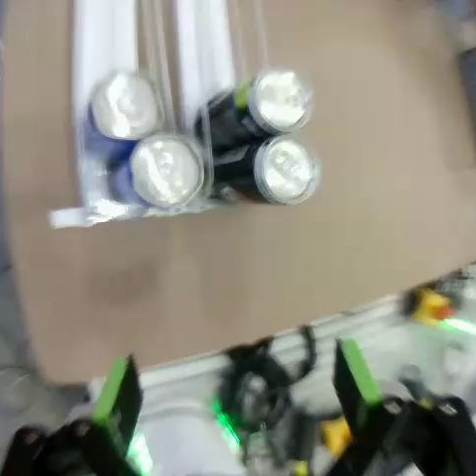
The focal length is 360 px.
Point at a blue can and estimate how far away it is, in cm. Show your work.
Location: (164, 168)
Edges: (156, 134), (156, 206)
Span in pixels = 206 − 134 = 72 px
True span ≈ 4.9 cm
Depth = focal length × true span ÷ span in pixels = 360 × 4.9 ÷ 72 = 24.5 cm
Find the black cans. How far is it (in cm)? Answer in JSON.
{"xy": [285, 166], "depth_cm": 27.5}
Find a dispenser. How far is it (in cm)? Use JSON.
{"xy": [107, 35], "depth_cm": 33.7}
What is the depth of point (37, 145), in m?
0.33
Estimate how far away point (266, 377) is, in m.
0.59
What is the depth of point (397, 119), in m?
0.53
